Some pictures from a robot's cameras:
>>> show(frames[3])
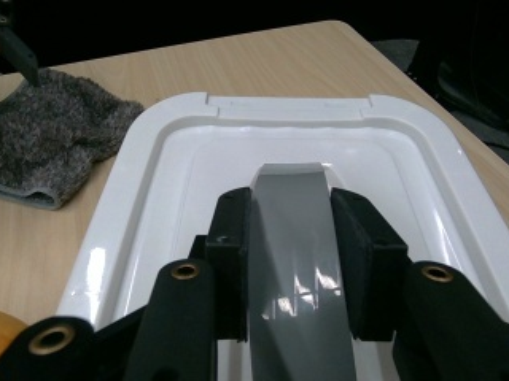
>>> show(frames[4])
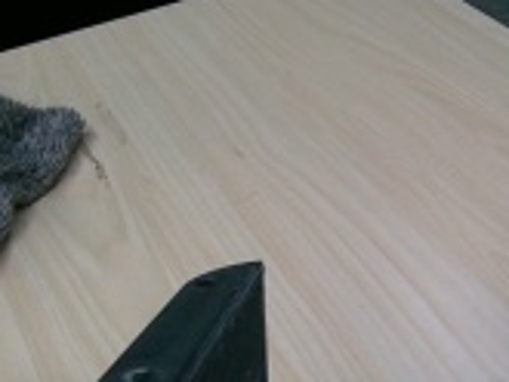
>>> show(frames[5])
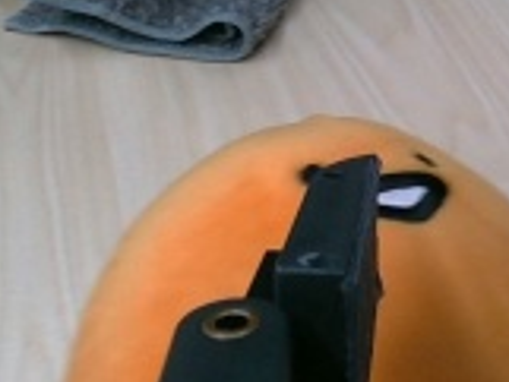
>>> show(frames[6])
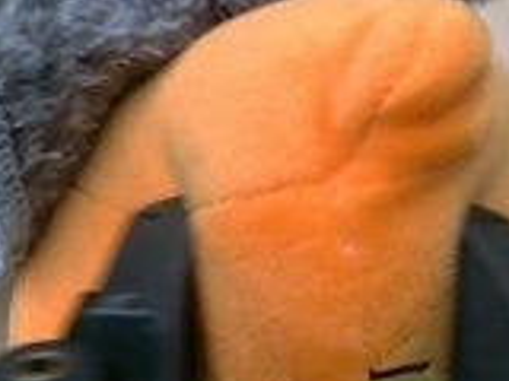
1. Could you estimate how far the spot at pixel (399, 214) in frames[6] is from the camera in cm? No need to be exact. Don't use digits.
nine centimetres
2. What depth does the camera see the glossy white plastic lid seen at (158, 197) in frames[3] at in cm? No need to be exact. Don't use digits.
fifteen centimetres
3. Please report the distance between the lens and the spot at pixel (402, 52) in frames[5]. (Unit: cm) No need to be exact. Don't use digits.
thirty-two centimetres
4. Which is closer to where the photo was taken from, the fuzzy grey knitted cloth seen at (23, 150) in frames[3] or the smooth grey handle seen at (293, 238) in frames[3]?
the smooth grey handle
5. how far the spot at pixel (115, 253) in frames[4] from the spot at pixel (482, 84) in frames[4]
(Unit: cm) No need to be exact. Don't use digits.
twenty-eight centimetres
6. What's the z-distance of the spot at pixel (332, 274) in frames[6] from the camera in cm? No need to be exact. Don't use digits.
eight centimetres
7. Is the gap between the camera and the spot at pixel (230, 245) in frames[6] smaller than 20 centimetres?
yes
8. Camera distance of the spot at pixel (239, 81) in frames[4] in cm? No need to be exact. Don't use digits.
fifty-two centimetres
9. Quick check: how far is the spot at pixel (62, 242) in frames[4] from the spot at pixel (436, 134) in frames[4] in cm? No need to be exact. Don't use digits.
twenty-four centimetres
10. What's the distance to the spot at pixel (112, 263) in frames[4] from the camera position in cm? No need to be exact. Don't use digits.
thirty-nine centimetres
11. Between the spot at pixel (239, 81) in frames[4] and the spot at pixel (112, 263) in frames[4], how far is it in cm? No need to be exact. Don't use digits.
nineteen centimetres
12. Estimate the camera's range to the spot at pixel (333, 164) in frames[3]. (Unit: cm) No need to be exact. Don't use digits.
seventeen centimetres
